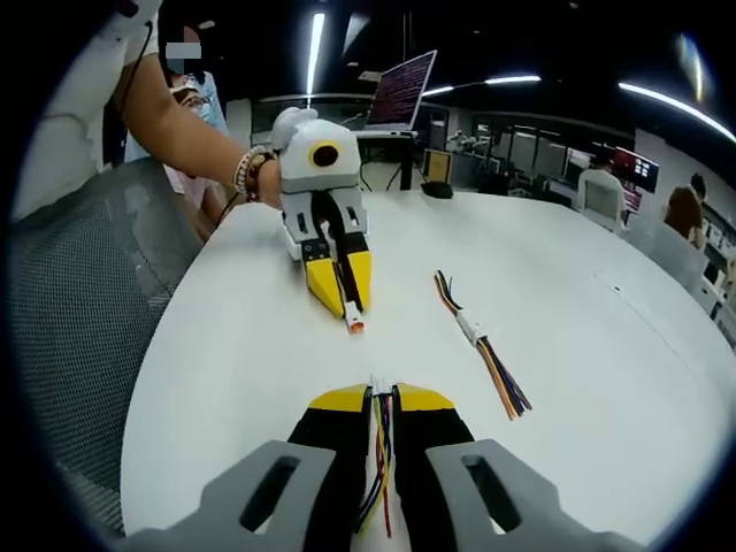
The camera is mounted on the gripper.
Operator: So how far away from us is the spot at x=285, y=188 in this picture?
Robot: 213 millimeters.
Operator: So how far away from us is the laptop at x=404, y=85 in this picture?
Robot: 510 millimeters.
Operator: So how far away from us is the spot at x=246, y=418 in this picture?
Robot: 112 millimeters.
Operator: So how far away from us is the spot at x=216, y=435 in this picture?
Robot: 97 millimeters.
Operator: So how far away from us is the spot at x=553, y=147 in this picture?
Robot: 3352 millimeters.
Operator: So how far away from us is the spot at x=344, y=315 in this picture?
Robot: 189 millimeters.
